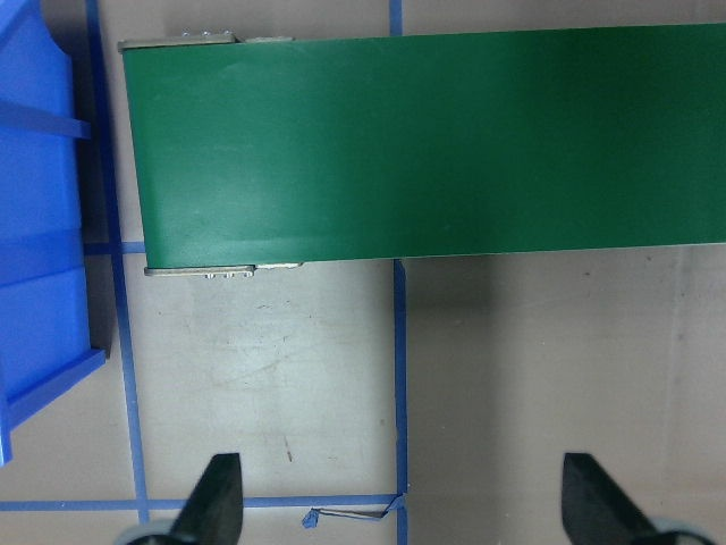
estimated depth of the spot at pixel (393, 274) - 17.8 in
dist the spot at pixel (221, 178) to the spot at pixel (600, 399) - 14.7 in
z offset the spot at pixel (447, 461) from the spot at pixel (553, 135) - 4.5 in
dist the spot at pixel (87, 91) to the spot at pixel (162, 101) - 4.4 in
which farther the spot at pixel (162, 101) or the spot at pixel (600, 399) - The spot at pixel (600, 399)
